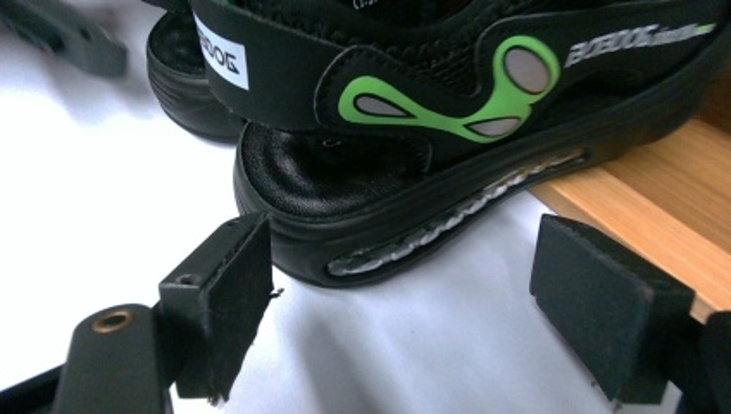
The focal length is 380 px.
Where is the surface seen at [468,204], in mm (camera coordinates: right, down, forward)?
(32, -1, 118)

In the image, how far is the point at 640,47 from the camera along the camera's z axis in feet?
0.319

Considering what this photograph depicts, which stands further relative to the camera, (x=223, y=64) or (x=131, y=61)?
(x=131, y=61)

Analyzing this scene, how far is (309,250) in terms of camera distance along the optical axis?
0.112 m

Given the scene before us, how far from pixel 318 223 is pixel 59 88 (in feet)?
0.570

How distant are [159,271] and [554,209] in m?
0.138

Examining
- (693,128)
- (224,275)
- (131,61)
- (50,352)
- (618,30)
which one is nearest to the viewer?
(224,275)

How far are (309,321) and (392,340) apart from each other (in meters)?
0.026

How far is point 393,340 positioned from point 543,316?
46 millimetres

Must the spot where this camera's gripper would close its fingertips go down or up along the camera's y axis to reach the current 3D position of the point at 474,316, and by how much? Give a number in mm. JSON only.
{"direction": "down", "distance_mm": 27}

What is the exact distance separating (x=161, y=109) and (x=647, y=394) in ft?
0.646

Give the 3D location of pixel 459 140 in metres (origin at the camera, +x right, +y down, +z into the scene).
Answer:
(0.026, -0.018, 0.103)

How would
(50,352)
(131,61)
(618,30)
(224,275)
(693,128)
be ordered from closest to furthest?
(224,275)
(618,30)
(50,352)
(693,128)
(131,61)

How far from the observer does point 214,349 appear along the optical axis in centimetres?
6.5

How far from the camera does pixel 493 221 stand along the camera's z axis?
0.430 ft

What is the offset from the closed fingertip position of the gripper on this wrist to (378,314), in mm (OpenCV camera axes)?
(-5, 27, 4)

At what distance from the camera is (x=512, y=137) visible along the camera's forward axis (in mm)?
109

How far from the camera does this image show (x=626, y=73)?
4.11 inches

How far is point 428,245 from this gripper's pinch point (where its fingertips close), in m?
0.015

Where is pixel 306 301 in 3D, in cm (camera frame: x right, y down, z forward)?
(-1.9, 3.0, 12.0)

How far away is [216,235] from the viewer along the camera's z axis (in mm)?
80

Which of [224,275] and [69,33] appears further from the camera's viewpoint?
[69,33]

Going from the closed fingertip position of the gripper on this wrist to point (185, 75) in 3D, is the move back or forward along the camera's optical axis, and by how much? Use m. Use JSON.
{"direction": "forward", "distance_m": 0.027}

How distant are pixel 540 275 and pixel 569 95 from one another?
0.057 metres

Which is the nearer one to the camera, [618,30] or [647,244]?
[618,30]

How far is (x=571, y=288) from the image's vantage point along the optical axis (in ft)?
0.258

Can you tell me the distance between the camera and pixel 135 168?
0.155 m
